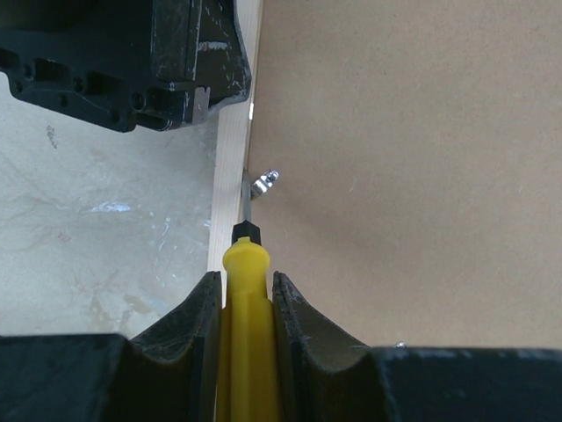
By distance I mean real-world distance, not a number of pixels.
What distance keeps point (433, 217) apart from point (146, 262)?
0.568 ft

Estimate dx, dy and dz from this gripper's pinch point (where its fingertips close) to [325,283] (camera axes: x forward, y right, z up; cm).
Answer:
(8.7, 3.9, -1.6)

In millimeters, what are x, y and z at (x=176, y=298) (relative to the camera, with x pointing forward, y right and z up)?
(239, -67, -56)

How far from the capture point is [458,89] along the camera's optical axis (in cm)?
20.5

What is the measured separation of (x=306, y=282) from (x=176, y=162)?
105 mm

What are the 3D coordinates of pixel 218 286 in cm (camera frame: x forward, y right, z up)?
(12.3, -2.1, -2.5)

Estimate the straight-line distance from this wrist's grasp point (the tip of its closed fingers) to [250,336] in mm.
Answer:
37

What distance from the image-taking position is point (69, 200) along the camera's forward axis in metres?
0.213

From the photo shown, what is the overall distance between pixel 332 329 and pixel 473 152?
6.66 inches

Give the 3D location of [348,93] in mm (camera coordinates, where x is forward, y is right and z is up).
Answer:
(201, 34, 61)

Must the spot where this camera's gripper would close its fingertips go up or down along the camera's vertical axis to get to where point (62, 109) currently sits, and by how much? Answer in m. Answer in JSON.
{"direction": "up", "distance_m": 0.058}

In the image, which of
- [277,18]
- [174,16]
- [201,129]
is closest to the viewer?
[174,16]

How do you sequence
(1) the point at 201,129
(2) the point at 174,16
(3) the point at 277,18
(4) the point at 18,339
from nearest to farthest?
(4) the point at 18,339, (2) the point at 174,16, (3) the point at 277,18, (1) the point at 201,129

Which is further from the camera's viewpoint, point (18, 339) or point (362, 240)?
point (362, 240)

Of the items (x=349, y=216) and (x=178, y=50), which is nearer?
(x=178, y=50)

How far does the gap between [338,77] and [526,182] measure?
0.408 feet

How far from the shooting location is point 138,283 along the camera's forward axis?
0.233m

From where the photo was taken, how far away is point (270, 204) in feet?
0.709

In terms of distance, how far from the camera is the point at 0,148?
20.1 cm

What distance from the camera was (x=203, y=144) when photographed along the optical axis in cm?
21.1

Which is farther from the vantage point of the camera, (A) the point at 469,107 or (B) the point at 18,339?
(A) the point at 469,107

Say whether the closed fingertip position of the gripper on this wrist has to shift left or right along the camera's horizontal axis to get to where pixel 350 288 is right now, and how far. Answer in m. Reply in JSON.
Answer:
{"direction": "right", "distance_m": 0.055}

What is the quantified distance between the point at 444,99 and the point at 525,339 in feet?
0.564

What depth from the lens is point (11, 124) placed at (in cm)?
19.8

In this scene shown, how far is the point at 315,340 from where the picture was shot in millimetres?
81

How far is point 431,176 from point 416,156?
15 mm

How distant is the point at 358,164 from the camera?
21.3cm
